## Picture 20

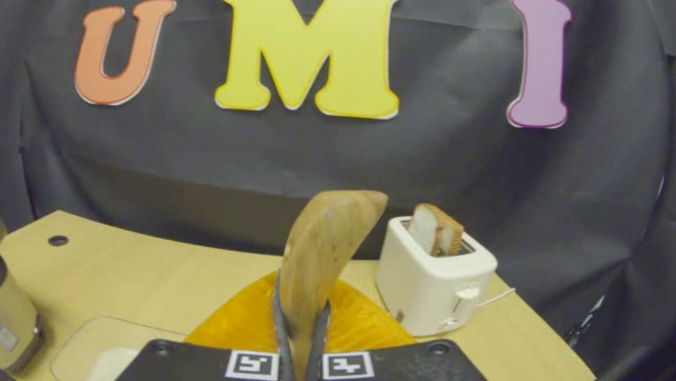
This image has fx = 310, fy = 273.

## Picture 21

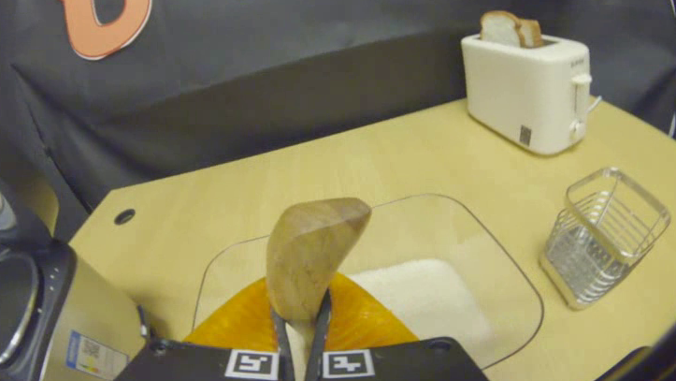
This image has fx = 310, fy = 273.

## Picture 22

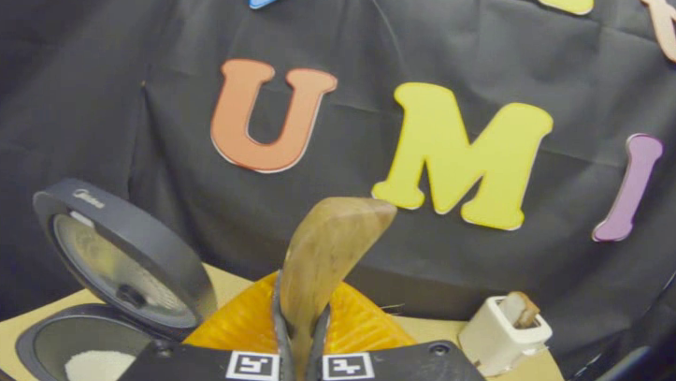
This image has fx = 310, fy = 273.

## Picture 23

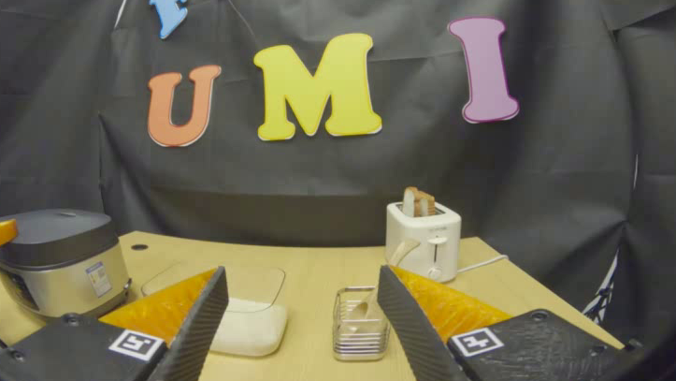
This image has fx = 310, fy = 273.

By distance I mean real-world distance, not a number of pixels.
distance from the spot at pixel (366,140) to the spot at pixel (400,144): 91 mm
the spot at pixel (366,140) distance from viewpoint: 780 mm
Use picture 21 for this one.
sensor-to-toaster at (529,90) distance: 344 mm
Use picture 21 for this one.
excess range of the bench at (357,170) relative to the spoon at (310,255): 378 mm
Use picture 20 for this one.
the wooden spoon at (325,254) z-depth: 103 mm
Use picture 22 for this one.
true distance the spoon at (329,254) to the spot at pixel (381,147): 599 mm
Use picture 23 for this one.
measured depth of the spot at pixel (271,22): 810 mm
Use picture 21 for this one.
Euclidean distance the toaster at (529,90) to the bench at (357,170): 295 mm
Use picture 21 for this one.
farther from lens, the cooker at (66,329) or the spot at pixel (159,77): the spot at pixel (159,77)
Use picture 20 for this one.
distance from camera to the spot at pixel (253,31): 509 mm
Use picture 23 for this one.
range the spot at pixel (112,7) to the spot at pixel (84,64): 364 mm
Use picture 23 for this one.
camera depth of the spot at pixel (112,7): 864 mm
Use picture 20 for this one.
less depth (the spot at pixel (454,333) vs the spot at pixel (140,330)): the spot at pixel (140,330)
